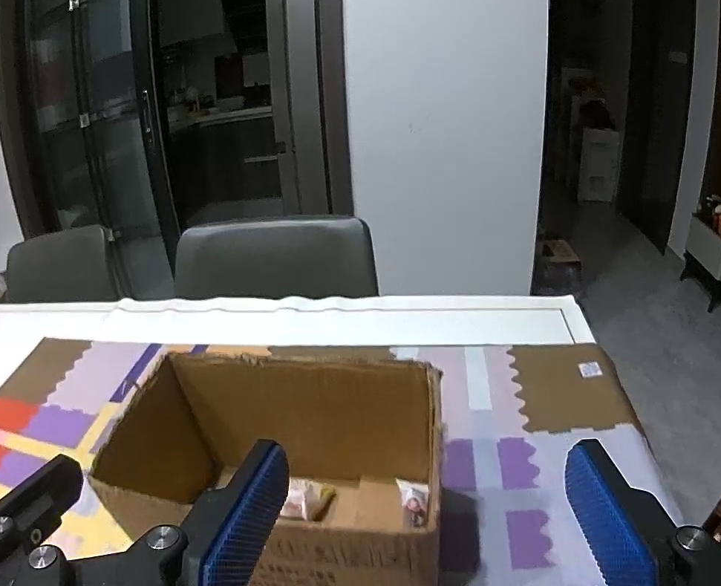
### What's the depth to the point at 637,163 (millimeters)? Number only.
2772

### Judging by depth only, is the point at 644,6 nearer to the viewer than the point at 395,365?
no

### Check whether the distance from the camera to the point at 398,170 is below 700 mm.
no

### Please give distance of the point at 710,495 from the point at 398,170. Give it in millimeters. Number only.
1403

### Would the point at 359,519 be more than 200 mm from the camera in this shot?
yes

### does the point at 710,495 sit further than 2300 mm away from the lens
no

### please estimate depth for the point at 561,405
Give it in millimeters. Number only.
474

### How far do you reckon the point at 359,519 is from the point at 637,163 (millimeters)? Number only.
3317

